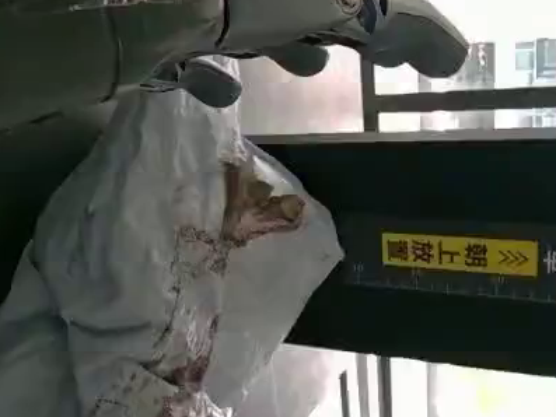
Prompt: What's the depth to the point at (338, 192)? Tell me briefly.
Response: About 0.374m.

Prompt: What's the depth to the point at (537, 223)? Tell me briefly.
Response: About 0.326m.

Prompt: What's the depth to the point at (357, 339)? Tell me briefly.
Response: About 0.390m.

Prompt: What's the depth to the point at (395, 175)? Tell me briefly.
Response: About 0.355m.

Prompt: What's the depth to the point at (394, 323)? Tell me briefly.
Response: About 0.377m.

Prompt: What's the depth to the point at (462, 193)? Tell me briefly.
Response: About 0.340m.

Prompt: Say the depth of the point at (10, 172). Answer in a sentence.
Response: It's about 0.267m away.

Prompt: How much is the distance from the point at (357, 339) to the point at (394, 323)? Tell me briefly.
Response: About 0.028m apart.

